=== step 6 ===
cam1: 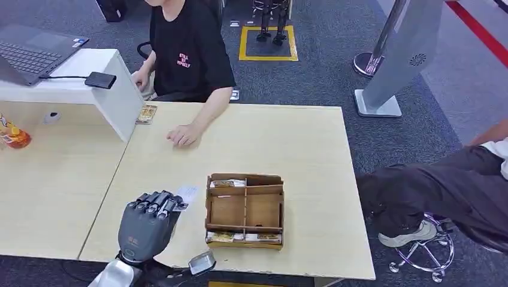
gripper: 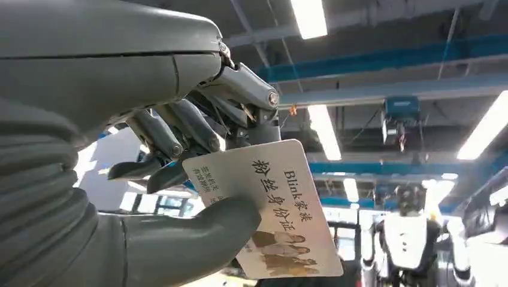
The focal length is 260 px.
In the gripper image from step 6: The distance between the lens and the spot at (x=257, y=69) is 290 centimetres.
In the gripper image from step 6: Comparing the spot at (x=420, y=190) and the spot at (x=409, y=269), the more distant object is the spot at (x=420, y=190).
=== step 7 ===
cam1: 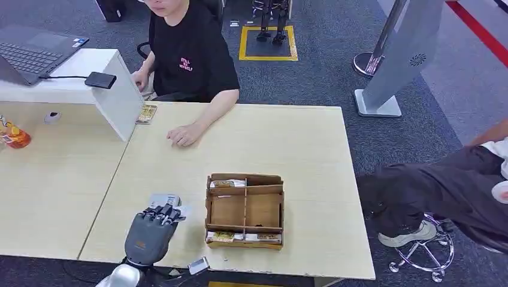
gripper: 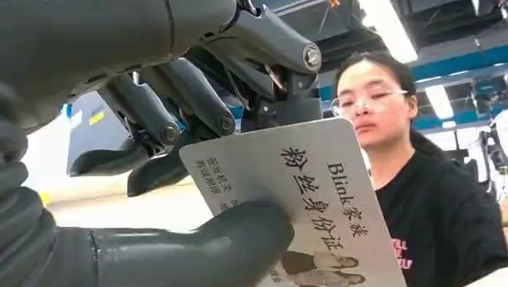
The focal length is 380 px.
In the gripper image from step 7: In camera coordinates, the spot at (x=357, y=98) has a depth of 76 centimetres.
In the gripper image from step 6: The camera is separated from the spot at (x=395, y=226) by 183 centimetres.
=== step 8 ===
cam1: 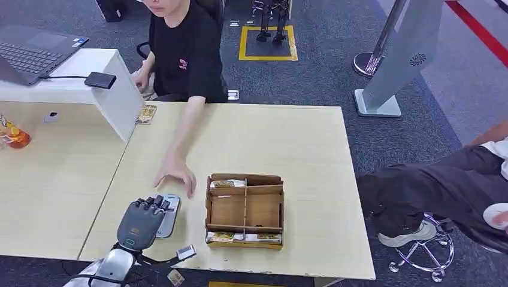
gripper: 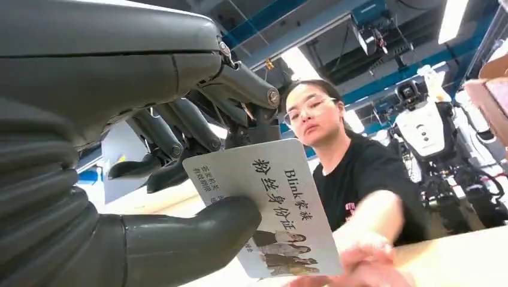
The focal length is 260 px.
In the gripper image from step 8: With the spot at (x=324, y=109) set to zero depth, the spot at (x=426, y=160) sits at 100 centimetres.
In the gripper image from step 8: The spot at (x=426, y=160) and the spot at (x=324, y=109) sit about 139 centimetres from each other.
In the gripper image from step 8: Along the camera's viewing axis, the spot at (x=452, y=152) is 162 centimetres out.
